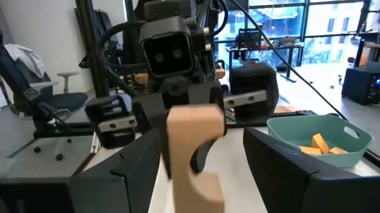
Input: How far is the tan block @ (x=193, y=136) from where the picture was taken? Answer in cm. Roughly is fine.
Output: 11
